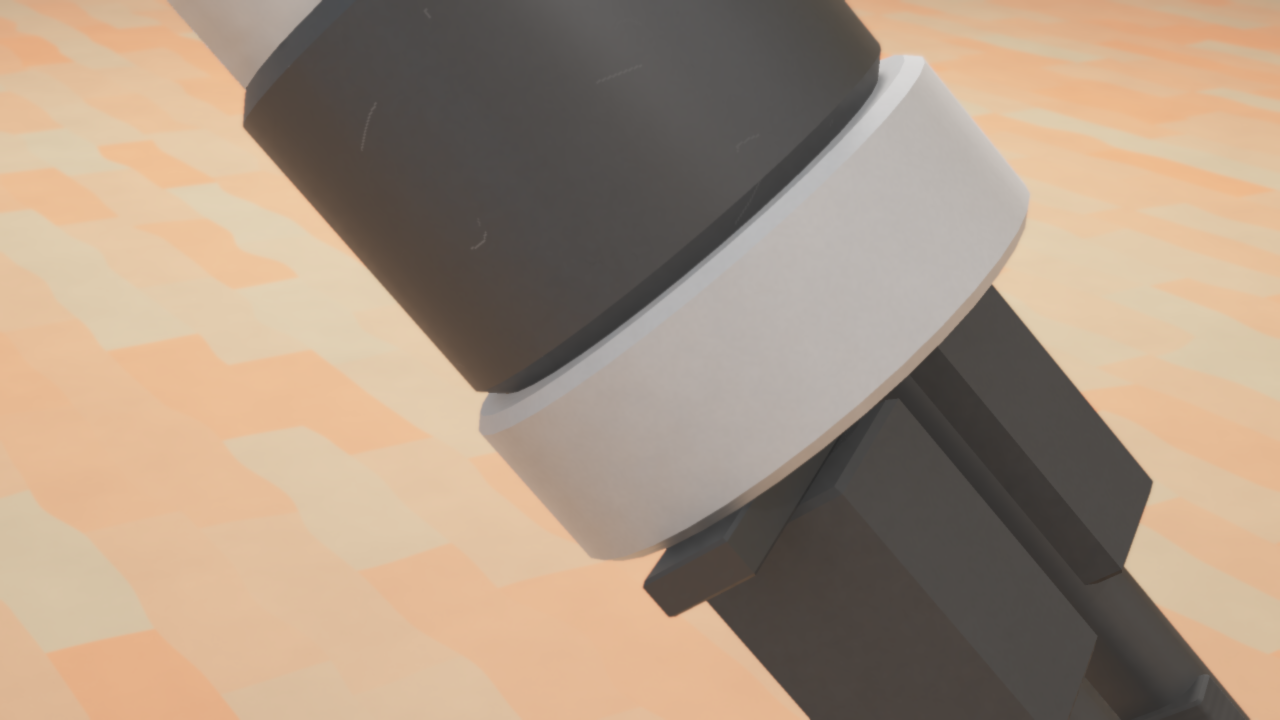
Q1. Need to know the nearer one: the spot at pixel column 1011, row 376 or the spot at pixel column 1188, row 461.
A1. the spot at pixel column 1011, row 376

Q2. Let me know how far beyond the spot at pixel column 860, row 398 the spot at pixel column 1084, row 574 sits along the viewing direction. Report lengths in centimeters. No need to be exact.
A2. The gap is 5cm.

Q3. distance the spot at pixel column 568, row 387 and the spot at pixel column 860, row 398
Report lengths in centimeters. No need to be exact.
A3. Roughly 3cm.

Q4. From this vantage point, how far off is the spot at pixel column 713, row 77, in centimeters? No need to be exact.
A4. 21cm from the camera.

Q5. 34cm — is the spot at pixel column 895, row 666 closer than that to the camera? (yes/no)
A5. Yes

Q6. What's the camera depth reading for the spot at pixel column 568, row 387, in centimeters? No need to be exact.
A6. Depth: 22cm.

